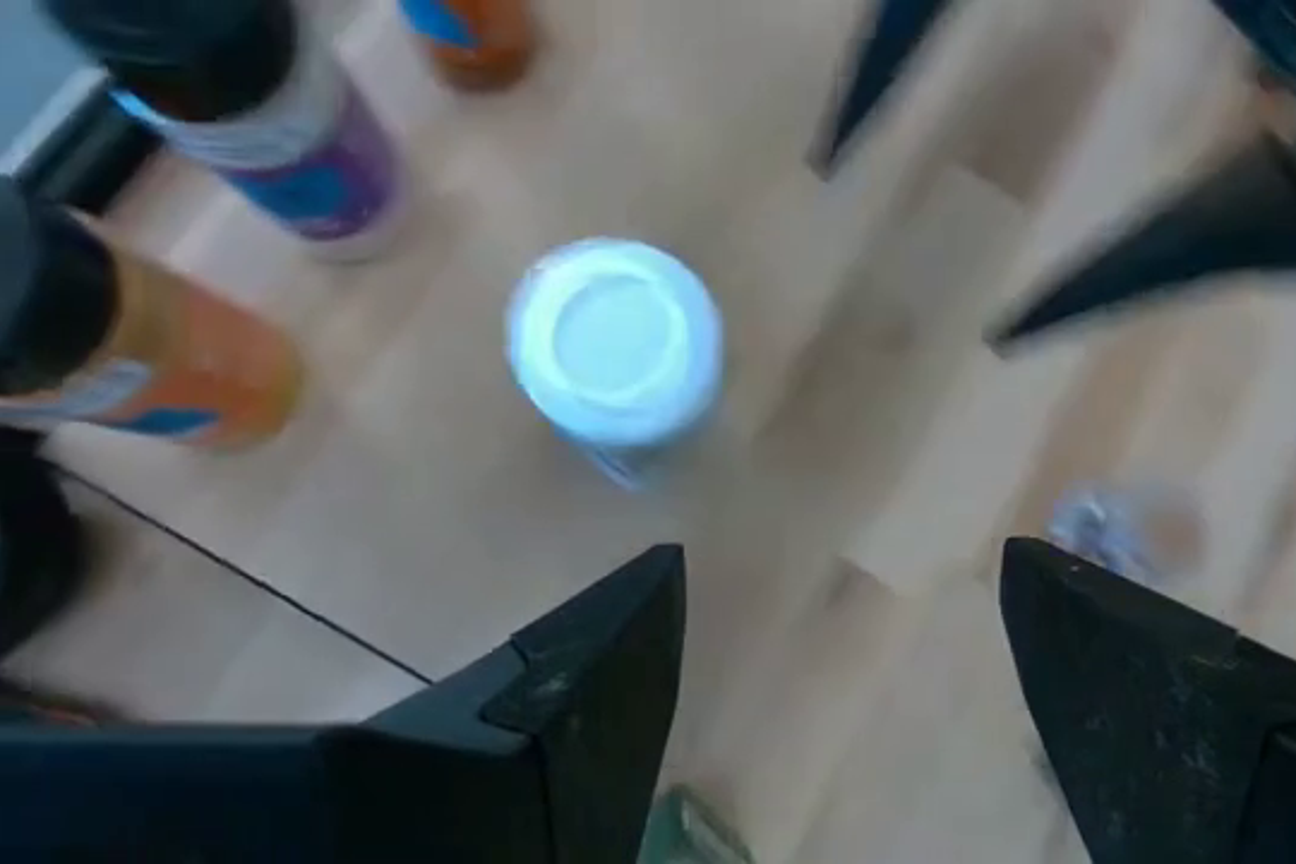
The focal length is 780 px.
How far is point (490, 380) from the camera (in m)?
0.268
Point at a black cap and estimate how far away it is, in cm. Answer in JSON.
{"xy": [54, 265], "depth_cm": 15.6}
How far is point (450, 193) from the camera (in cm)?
27.5
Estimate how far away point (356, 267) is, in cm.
26.7
